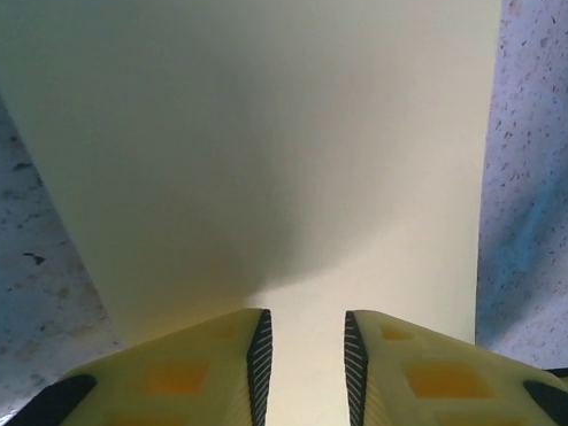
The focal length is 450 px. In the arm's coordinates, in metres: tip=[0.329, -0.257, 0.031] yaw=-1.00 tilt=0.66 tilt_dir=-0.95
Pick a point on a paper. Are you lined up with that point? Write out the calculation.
Paper: pixel (258, 121)
Spot straight below the gripper: (261, 283)
Error right in the image ≈ 0.001 m
Error up in the image ≈ 0.041 m
Image right, in the arm's axes = (cos(yaw), sin(yaw)) = (cos(-1.00), sin(-1.00)) = (0.540, -0.841)
Image up, in the arm's axes = (-sin(yaw), cos(yaw)) = (0.841, 0.540)
Move = error right × image right + error up × image up = 0.001 × (0.540, -0.841) + 0.041 × (0.841, 0.540) = (0.035, 0.021) m
Target = tip + move = (0.329, -0.257) + (0.035, 0.021) = (0.364, -0.236) m
Distance to move = √(0.035² + 0.021²) = 0.041 m
Lined up (within 0.02 m)? 0.041 ≥ 0.02, so no
